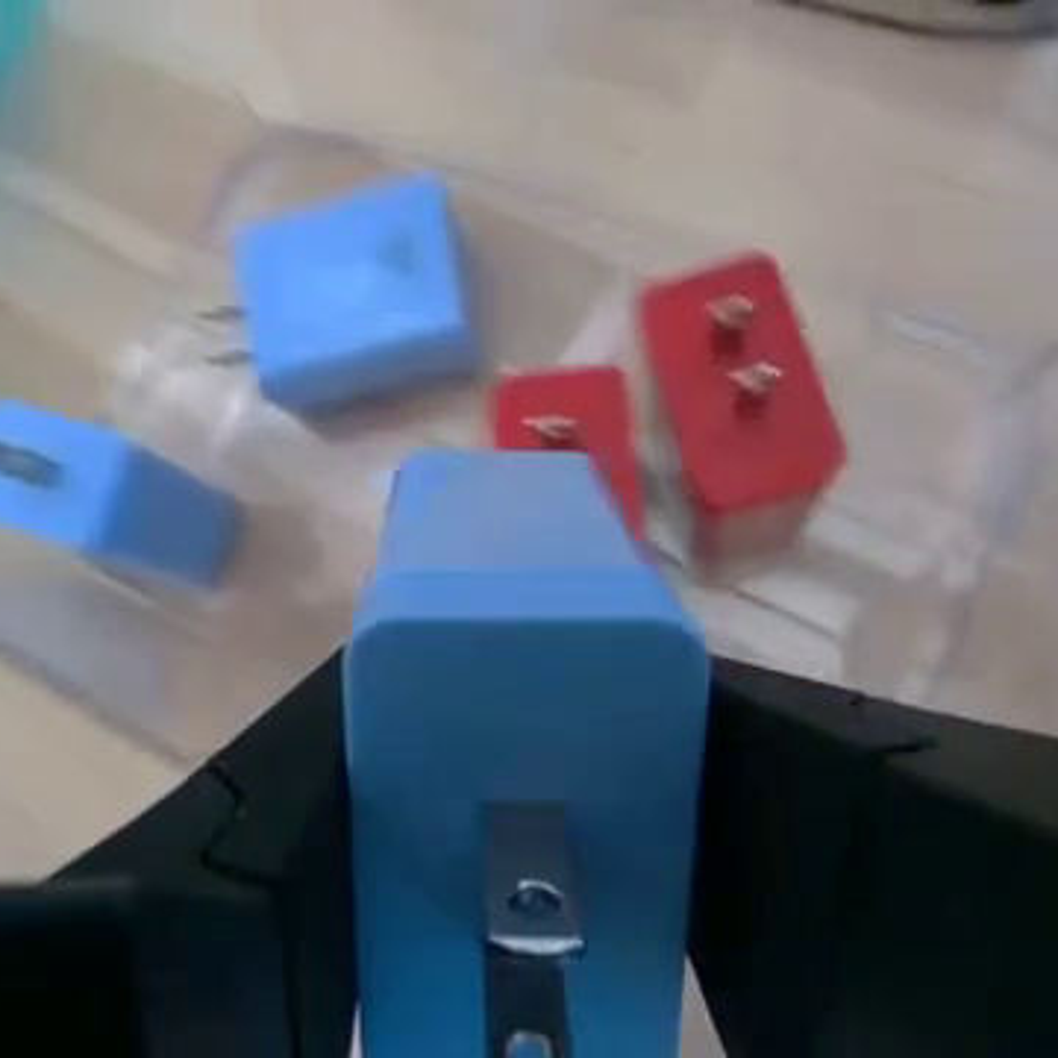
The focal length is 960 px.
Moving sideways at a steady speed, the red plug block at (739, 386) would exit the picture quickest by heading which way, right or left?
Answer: Right
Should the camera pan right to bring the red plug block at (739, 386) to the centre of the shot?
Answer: Yes
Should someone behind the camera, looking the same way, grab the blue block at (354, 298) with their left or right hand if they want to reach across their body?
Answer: Right
